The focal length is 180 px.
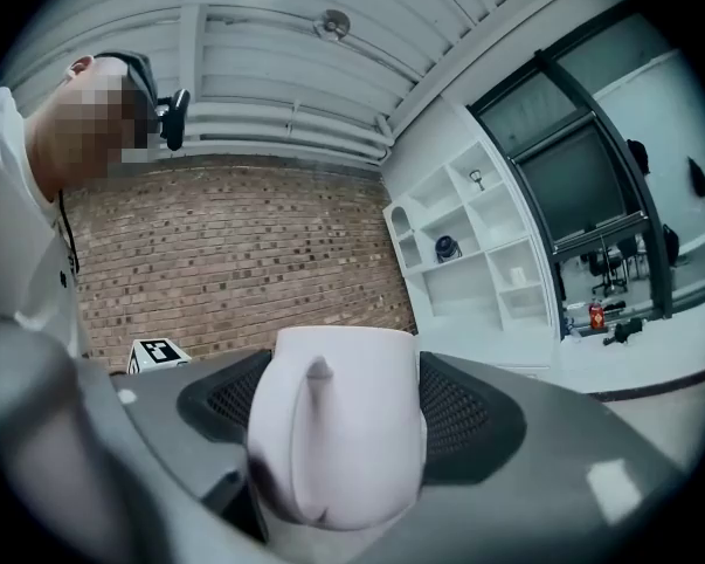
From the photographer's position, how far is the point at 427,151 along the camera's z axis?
4.438 feet

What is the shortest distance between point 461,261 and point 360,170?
1408 millimetres

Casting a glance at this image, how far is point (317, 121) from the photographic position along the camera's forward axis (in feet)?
3.28

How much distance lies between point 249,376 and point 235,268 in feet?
3.80

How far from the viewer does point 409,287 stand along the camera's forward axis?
1.49 metres

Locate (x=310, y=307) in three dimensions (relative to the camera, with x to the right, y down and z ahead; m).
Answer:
(-0.287, 0.174, 1.184)

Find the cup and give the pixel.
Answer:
[344, 439]

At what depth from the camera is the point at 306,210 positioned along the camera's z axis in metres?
1.31

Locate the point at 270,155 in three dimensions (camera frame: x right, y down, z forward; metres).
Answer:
(-0.713, -1.102, 1.230)

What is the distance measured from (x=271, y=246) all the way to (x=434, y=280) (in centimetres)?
139.5

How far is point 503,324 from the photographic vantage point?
879mm

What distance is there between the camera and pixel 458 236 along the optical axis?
4.090 ft

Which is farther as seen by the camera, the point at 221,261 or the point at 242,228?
the point at 242,228

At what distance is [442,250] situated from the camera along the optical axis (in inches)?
47.05

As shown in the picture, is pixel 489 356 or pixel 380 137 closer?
pixel 489 356

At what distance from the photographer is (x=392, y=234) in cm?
152.6

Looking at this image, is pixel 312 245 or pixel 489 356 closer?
pixel 489 356

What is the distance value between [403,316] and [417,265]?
1.638 feet
